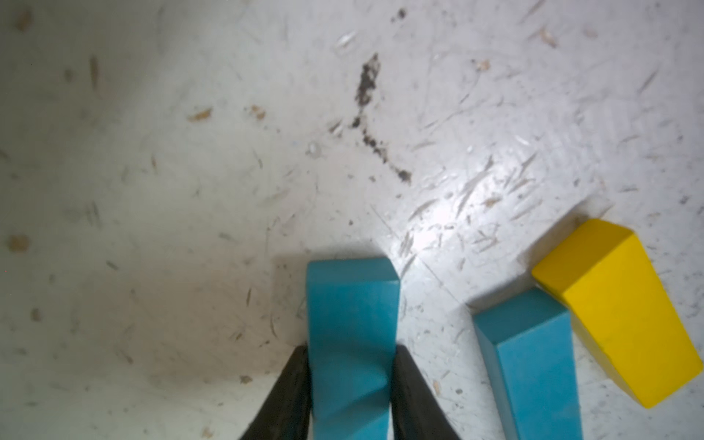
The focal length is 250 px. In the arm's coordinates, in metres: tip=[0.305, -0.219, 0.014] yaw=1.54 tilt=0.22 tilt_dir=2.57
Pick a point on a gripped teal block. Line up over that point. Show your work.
Gripped teal block: pixel (352, 324)
Going straight down, the gripper lands at: (351, 357)
Gap right in the picture ≈ -0.001 m
Gap up in the picture ≈ 0.023 m
Picture right, in the arm's axes = (cos(yaw), sin(yaw)) = (cos(1.54), sin(1.54)) = (0.031, 1.000)
Picture up, in the arm's axes = (-sin(yaw), cos(yaw)) = (-1.000, 0.031)
Move = gap right × picture right + gap up × picture up = -0.001 × (0.031, 1.000) + 0.023 × (-1.000, 0.031) = (-0.023, 0.000) m
Target = tip + move = (0.305, -0.219) + (-0.023, 0.000) = (0.282, -0.219) m
Length of the move = √((-0.023)² + 0.000²) = 0.023 m
Lined up already (within 0.02 m)? 0.023 ≥ 0.02, so no
